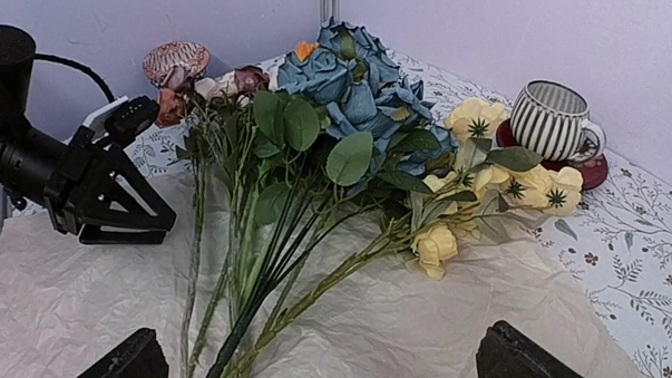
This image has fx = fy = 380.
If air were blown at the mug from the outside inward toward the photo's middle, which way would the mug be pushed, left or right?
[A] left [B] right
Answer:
[A] left
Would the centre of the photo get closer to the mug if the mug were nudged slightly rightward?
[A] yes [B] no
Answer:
[B] no
